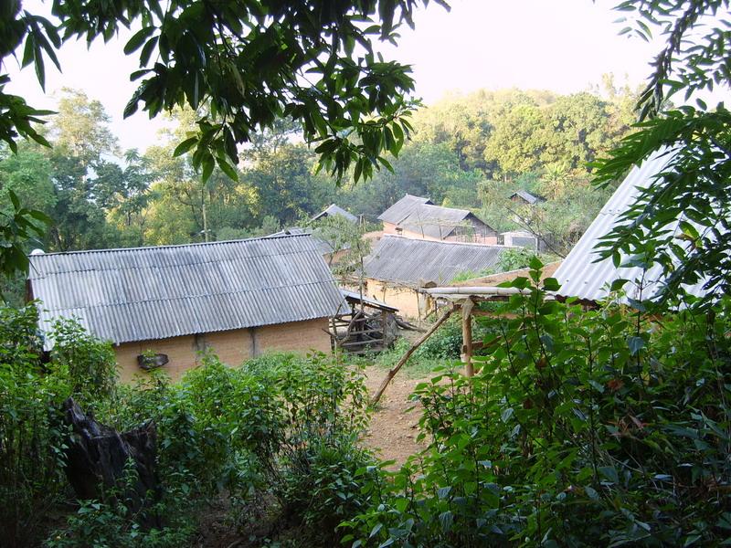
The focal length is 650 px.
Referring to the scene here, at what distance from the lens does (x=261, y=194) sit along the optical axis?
37094 mm

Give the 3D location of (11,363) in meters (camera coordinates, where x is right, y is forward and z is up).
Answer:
(-2.87, 5.28, -0.72)

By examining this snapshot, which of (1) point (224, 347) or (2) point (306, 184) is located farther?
(2) point (306, 184)

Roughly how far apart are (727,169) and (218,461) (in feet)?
12.4

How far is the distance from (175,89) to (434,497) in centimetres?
152

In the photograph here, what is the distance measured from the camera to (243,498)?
4.59 m

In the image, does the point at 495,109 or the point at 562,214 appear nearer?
the point at 562,214

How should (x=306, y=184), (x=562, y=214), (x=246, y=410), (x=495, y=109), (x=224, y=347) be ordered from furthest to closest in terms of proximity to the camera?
(x=495, y=109), (x=306, y=184), (x=562, y=214), (x=224, y=347), (x=246, y=410)

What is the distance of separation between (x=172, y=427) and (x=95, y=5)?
3106 millimetres

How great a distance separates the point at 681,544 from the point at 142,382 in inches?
192

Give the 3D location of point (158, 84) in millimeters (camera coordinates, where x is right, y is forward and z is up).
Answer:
(-642, 2020, 588)

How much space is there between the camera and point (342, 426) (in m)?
4.94

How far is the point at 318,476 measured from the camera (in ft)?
14.2

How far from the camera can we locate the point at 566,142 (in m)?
39.4

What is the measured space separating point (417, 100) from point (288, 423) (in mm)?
2916

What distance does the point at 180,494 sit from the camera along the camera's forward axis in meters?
4.36

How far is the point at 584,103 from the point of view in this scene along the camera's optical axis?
38.3 meters

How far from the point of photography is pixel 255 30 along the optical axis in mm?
2273

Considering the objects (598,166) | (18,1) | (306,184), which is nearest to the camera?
(18,1)

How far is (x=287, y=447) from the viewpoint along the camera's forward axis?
4.80 metres

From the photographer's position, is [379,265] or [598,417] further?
[379,265]

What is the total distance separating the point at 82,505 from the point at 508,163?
141ft

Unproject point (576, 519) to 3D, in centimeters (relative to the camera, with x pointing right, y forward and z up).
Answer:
(53, 163, -61)
